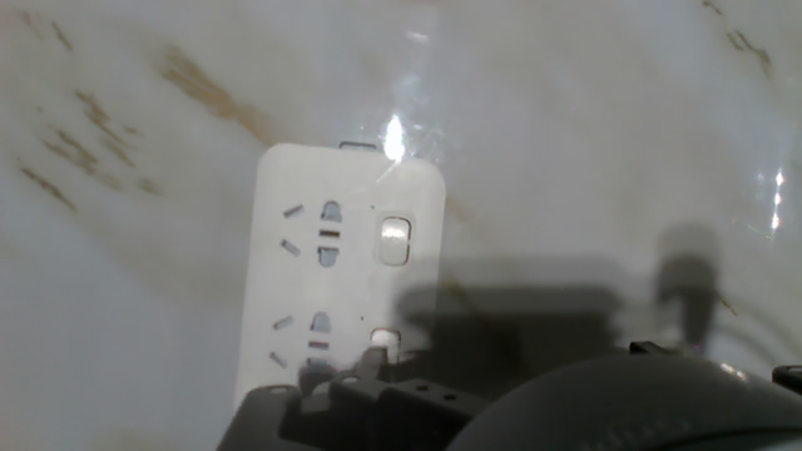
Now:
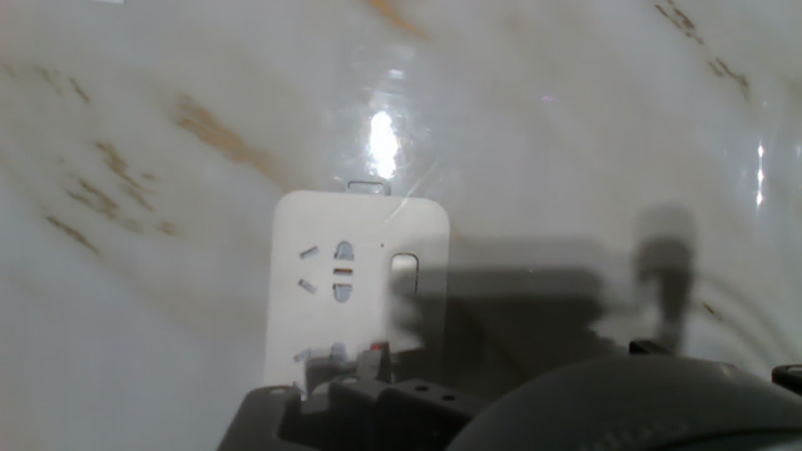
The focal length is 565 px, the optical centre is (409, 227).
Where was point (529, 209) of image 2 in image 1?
[531, 181]
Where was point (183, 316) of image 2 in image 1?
[160, 279]
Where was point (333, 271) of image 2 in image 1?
[319, 233]
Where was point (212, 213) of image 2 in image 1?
[195, 172]
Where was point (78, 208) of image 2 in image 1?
[54, 161]
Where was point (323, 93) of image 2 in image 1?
[318, 49]
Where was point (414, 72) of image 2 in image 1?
[417, 35]
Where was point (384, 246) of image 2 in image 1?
[374, 208]
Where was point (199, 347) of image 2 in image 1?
[176, 313]
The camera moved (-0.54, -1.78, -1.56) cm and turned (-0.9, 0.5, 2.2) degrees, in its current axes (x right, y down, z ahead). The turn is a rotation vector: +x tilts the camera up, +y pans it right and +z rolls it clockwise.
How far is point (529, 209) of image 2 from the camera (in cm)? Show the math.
Match in image 1: (531, 181)
Lens distortion: small
With the camera's turn undone = (531, 181) rotated by (0.9, -0.5, -2.2) degrees = (524, 168)
Parallax in y = 168 − 209 = -41 px
Pixels from centre = 168 − 227 = -59 px
Depth = (focal length × move down − pixels from centre × move ahead) ÷ parallax = (565 × (-1.78) − (-59) × (-1.56)) ÷ (-41) = (-1005.7 − 92.04) ÷ (-41) = -1097.74 ÷ (-41) = 26.8 cm
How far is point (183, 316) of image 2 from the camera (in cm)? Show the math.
Match in image 1: (160, 279)
Lens distortion: small
With the camera's turn undone = (160, 279) rotated by (0.9, -0.5, -2.2) degrees = (156, 280)
Parallax in y = 280 − 316 = -36 px
Pixels from centre = 280 − 227 = 53 px
Depth = (focal length × move down − pixels from centre × move ahead) ÷ parallax = (565 × (-1.78) − 53 × (-1.56)) ÷ (-36) = (-1005.7 − (-82.68)) ÷ (-36) = -923.02 ÷ (-36) = 25.6 cm
